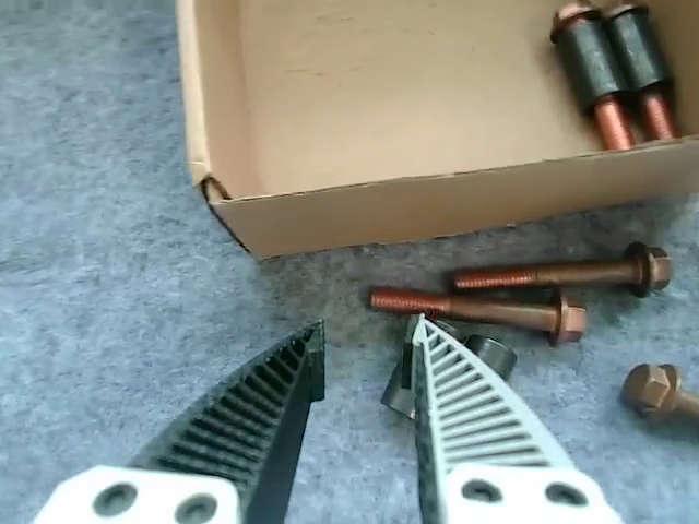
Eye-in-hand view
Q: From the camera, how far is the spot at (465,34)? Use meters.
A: 0.215
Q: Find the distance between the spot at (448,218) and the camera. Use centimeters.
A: 16.8
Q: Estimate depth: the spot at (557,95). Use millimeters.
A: 205
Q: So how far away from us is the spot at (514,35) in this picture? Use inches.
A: 8.4
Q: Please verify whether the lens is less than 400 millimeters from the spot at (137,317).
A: yes
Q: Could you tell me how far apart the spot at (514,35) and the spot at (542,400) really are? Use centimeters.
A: 15.1
